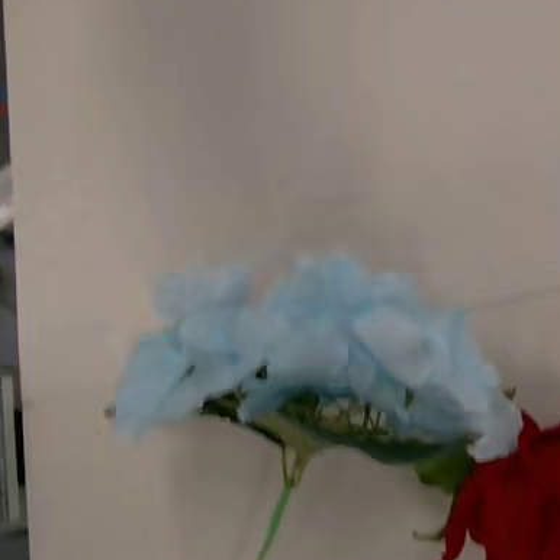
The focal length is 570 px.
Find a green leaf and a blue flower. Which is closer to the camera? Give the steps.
Green leaf: pixel (446, 470), depth ≈ 25.8 cm
Blue flower: pixel (340, 328), depth ≈ 21.8 cm
Comparison: 21.8 < 25.8
Closer to the camera: blue flower
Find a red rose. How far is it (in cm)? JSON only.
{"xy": [544, 508], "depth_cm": 21.6}
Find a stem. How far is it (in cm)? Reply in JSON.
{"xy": [293, 479], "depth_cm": 32.2}
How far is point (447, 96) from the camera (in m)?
0.321
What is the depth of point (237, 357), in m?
0.220
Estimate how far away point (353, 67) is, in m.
0.343
